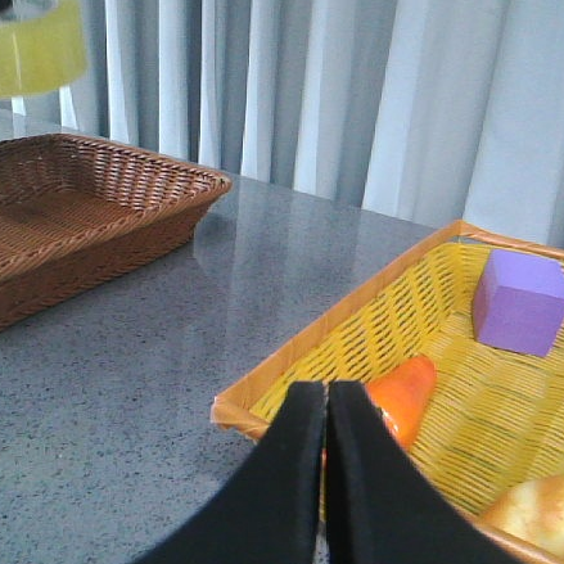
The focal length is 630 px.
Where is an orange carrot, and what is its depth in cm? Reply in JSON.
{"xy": [400, 393], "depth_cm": 37.9}
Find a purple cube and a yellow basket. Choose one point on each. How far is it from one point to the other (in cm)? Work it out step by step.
Purple cube: at (523, 297), depth ≈ 49.0 cm
Yellow basket: at (511, 419), depth ≈ 43.7 cm
Offset in the image plane ≈ 8.5 cm
Depth offset = 49.0 − 43.7 = 5.3 cm
Distance = √(offset in the image plane² + depth offset²) = √(8.5² + 5.3²) = 10.0 cm
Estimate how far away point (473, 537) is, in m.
0.064
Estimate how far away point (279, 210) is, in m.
0.771
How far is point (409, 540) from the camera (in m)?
0.064
